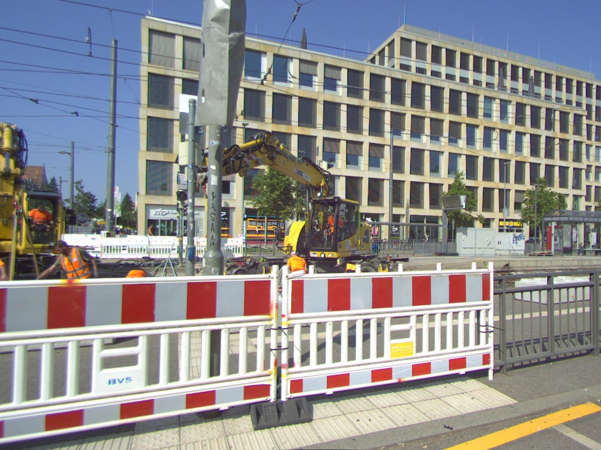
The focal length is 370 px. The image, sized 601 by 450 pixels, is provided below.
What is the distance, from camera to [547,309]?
6650 millimetres

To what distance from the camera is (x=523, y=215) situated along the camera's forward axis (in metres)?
39.9

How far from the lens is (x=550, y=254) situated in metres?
20.8

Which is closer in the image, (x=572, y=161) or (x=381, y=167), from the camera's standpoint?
(x=381, y=167)

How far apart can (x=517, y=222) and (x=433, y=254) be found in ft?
88.7

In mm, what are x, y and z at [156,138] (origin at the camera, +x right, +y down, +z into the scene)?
(-12695, -7412, 33824)

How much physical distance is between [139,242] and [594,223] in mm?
30172

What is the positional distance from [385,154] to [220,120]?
132 ft

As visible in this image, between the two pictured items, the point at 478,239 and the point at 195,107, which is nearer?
the point at 195,107

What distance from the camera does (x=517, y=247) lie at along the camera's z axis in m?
23.2

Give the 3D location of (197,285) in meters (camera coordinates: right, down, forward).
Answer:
(-3.62, 2.07, 13.28)

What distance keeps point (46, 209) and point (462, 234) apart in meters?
20.6

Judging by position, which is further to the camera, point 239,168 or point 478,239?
point 478,239

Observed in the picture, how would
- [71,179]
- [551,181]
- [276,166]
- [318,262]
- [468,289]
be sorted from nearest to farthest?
1. [468,289]
2. [276,166]
3. [318,262]
4. [71,179]
5. [551,181]

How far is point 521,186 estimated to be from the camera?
4737 cm

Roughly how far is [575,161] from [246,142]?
5834cm

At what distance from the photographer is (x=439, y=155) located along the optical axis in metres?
43.5

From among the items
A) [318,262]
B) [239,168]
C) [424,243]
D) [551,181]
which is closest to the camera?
[239,168]

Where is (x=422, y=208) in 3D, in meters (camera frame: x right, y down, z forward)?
(14.30, -1.89, 42.33)

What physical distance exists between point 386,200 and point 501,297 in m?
33.2

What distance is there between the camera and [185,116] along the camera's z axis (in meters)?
2.62

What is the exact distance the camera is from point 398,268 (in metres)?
13.5

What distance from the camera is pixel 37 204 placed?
1226cm
